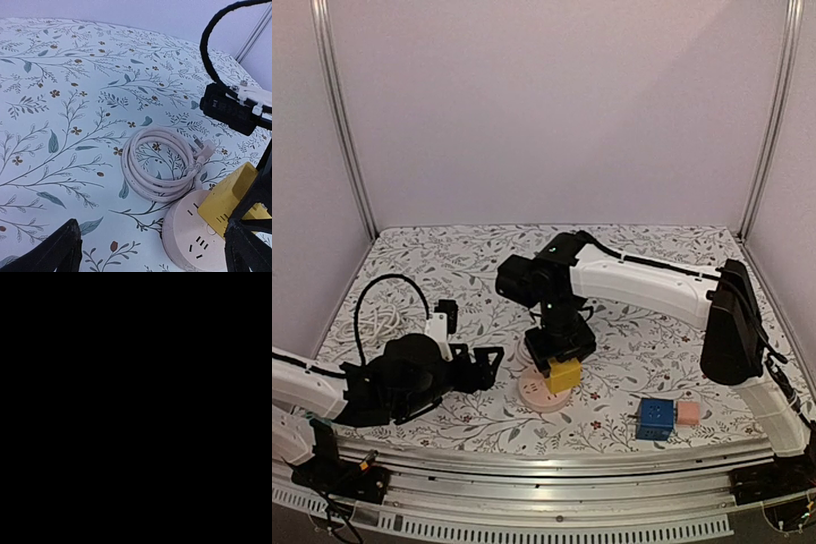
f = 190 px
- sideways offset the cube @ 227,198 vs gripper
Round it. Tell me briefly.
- 7 centimeters to the right, roughly.
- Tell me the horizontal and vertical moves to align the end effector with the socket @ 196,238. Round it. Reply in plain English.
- 5 centimeters to the right and 9 centimeters down, then it's aligned.
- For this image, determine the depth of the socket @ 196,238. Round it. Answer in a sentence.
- It's about 18 centimeters away.
